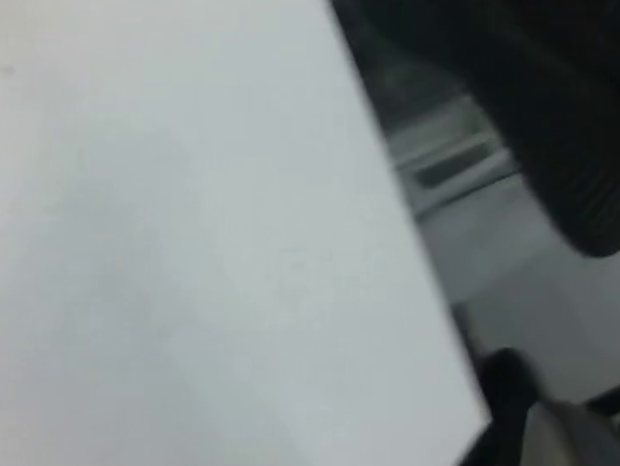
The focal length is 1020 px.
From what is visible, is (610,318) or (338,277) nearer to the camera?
(338,277)

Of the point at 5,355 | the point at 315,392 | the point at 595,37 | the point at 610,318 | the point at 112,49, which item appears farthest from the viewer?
the point at 610,318

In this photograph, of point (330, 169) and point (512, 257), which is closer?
point (330, 169)

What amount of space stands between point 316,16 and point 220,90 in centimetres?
19.0

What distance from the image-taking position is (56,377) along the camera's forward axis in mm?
401

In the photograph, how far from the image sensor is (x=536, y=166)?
287mm

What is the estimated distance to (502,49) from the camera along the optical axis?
257 millimetres

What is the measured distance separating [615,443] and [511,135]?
187 millimetres

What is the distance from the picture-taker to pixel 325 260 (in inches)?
25.20

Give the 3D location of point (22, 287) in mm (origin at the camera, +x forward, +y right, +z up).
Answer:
(403, -115, -22)

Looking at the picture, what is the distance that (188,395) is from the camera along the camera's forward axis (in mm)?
472

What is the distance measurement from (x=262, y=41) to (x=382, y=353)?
21.7 cm

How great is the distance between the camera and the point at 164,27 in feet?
1.870

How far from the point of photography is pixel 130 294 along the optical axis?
461 millimetres

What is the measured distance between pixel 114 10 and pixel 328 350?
8.97 inches

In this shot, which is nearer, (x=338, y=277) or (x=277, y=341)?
(x=277, y=341)

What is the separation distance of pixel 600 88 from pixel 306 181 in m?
0.402

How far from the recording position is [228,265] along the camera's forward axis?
541 mm

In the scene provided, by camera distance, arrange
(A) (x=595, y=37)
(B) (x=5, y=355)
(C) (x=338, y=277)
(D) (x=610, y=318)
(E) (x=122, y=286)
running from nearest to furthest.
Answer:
1. (A) (x=595, y=37)
2. (B) (x=5, y=355)
3. (E) (x=122, y=286)
4. (C) (x=338, y=277)
5. (D) (x=610, y=318)

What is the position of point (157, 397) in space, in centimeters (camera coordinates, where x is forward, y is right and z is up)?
(45.2, -6.8, -7.4)

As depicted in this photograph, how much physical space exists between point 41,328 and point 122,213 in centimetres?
8.8

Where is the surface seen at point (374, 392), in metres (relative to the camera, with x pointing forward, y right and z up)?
(0.635, 0.040, -0.099)

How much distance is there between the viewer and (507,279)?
2.332m
